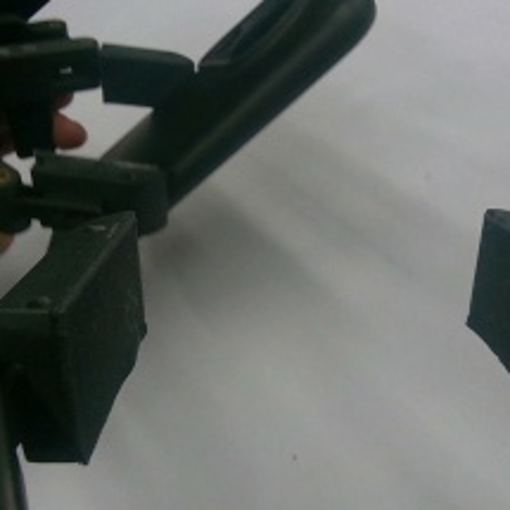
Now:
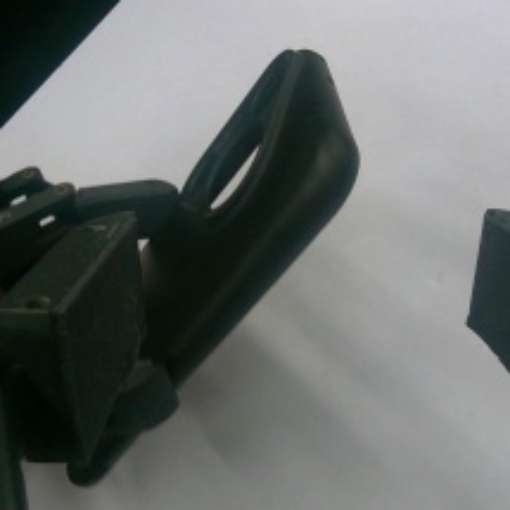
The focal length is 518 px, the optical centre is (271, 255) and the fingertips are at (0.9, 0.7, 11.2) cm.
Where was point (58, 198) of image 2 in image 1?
[82, 47]
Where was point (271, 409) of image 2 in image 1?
[248, 269]
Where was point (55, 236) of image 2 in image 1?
[67, 80]
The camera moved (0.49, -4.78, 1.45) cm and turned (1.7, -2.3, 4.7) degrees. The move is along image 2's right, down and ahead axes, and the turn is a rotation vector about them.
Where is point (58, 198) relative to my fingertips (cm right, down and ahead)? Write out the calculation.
Match in image 1: (82, 47)
Lens distortion: small
Without the rotation = (82, 47) rotated by (-1.7, 2.3, -4.7) degrees = (92, 82)
Parallax in y = 82 − 198 = -116 px
Pixels from centre = 82 − 255 = -173 px
Depth = (focal length × move down − pixels from centre × move ahead) ÷ parallax = (518 × (-4.78) − (-173) × 1.45) ÷ (-116) = (-2476.04 − (-250.85)) ÷ (-116) = -2225.19 ÷ (-116) = 19.2 cm
Right of the camera = (x − centre x) × depth ÷ focal length = (58 − 271) × 19.2 ÷ 518 = -7.9 cm
Down from the camera = (y − centre y) × depth ÷ focal length = (198 − 255) × 19.2 ÷ 518 = -2.1 cm
From the fingertips = (right, down, depth) − fingertips = (-7.9, -2.1, 19.2) − (0.9, 0.7, 11.2) = (-8.8, -2.8, 8.0) cm
Would closing now pinch that exact spot? no
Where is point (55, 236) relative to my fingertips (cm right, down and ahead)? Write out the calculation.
Match in image 1: (67, 80)
Lens distortion: small
Without the rotation = (67, 80) rotated by (-1.7, 2.3, -4.7) degrees = (80, 115)
Parallax in y = 115 − 236 = -121 px
Pixels from centre = 115 − 255 = -140 px
Depth = (focal length × move down − pixels from centre × move ahead) ÷ parallax = (518 × (-4.78) − (-140) × 1.45) ÷ (-121) = (-2476.04 − (-203)) ÷ (-121) = -2273.04 ÷ (-121) = 18.8 cm
Right of the camera = (x − centre x) × depth ÷ focal length = (55 − 271) × 18.8 ÷ 518 = -7.8 cm
Down from the camera = (y − centre y) × depth ÷ focal length = (236 − 255) × 18.8 ÷ 518 = -0.7 cm
From the fingertips = (right, down, depth) − fingertips = (-7.8, -0.7, 18.8) − (0.9, 0.7, 11.2) = (-8.7, -1.4, 7.6) cm
Would closing now pinch that exact spot? no
